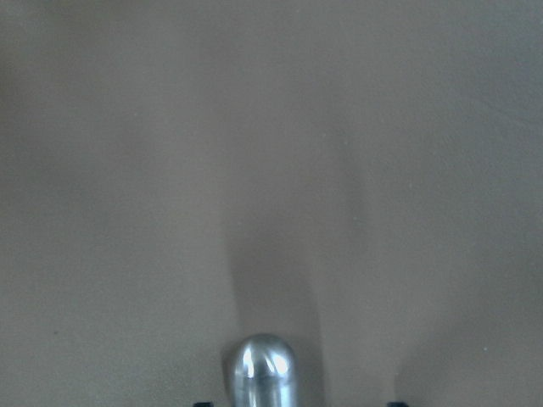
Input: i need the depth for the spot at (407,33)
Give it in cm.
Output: Roughly 13.5 cm.
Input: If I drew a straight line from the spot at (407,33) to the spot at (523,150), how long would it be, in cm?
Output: I'd say 5.7 cm.
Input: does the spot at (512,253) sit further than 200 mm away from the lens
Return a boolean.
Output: false
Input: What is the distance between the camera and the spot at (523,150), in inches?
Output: Roughly 5.4 in from the viewpoint.
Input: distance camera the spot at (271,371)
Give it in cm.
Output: Roughly 14.3 cm.
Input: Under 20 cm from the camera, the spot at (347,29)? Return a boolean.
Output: true
